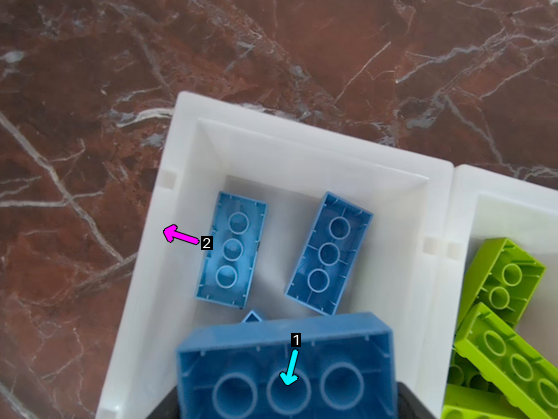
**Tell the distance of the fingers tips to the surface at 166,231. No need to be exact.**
7 cm

